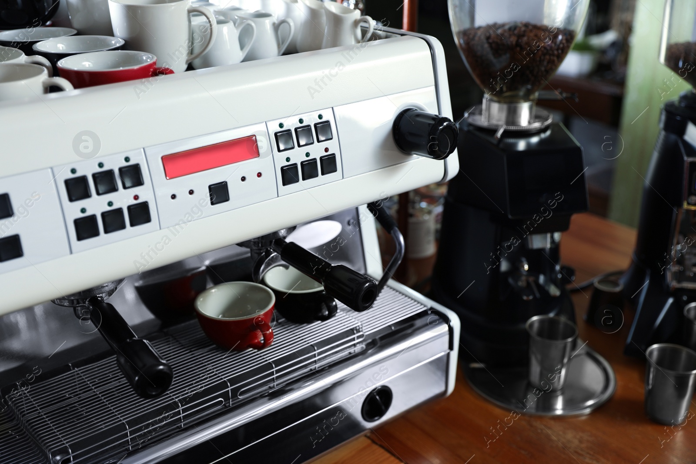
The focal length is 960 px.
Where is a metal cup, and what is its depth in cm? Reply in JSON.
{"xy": [550, 350], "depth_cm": 129.7}
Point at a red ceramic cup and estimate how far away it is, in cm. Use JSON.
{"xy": [109, 67], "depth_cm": 100.2}
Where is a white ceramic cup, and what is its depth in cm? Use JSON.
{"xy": [222, 43], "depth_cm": 105.3}
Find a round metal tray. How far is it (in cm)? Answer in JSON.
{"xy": [551, 401], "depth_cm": 130.8}
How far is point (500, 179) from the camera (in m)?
1.277
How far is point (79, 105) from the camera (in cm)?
92.4
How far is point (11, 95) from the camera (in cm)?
92.5
